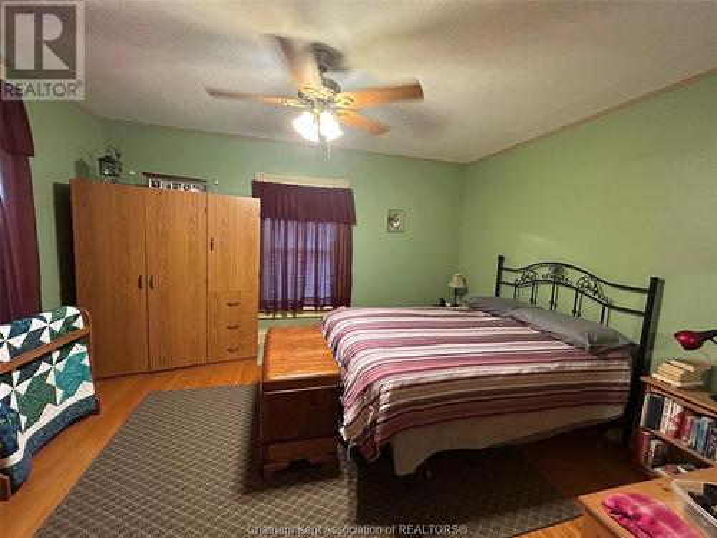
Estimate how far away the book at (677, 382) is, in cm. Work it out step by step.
Edges: (651, 376), (703, 385)
True span ≈ 30.8 cm
Span in the image = √((703 - 651)² + (385 - 376)²) = 53 px
Focal length ≈ 310 px
Depth = focal length · true span / span in the image = 310 · 30.8 / 53 = 180.2 cm
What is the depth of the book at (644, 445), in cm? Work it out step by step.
Edges: (646, 431), (639, 461)
True span ≈ 20.0 cm
Span in the image = √((646 - 639)² + (461 - 431)²) = 31 px
Depth = focal length · true span / span in the image = 310 · 20.0 / 31 = 200.0 cm
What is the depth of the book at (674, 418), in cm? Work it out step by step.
Edges: (679, 404), (670, 437)
True span ≈ 19.8 cm
Span in the image = √((679 - 670)² + (437 - 404)²) = 34 px
Depth = focal length · true span / span in the image = 310 · 19.8 / 34 = 180.5 cm
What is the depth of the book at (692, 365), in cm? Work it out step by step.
Edges: (667, 362), (712, 367)
True span ≈ 26.3 cm
Span in the image = √((712 - 667)² + (367 - 362)²) = 45 px
Depth = focal length · true span / span in the image = 310 · 26.3 / 45 = 181.2 cm
